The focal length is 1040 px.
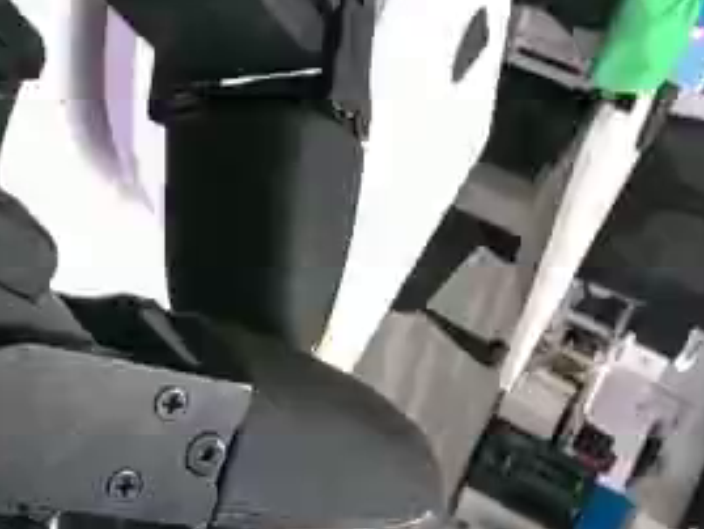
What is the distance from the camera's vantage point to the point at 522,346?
5.367 feet

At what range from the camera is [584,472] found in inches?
239.75

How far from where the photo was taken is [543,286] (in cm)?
149.0

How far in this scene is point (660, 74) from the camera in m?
1.095

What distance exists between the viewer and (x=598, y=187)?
57.40 inches

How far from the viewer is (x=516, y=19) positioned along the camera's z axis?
1106mm

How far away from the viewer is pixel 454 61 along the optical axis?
2.403ft

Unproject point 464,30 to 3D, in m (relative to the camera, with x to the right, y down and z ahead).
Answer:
(0.077, -0.163, 0.718)

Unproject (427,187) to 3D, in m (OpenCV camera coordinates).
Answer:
(0.058, -0.062, 0.829)

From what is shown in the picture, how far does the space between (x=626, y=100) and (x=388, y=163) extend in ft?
1.645

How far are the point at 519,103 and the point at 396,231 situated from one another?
3.115ft

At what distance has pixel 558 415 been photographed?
617.5 cm

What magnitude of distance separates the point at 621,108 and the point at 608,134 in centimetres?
15.1

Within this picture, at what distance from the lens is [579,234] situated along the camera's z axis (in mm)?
1555

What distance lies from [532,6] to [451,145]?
30.8cm

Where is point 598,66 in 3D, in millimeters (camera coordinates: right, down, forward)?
(248, -204, 1075)
